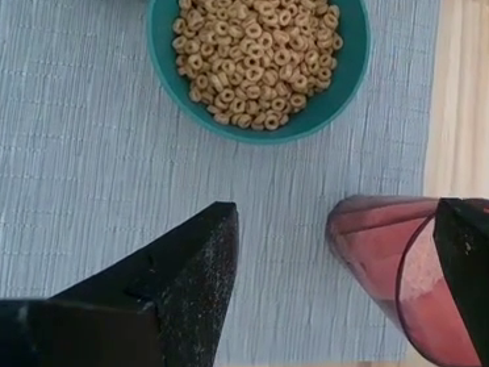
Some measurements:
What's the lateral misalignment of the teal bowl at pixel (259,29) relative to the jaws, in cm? Measured sideways from the fingers, the position of the teal bowl at pixel (259,29) is 3.9 cm to the left.
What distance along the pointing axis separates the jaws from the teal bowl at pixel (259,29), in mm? Counting only the direction the gripper points, the teal bowl at pixel (259,29) is ahead of the jaw tips by 210 mm.
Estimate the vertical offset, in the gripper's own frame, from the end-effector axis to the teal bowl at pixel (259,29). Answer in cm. For the arm to point straight at the teal bowl at pixel (259,29), its up/down shift in gripper coordinates is 2.1 cm up.
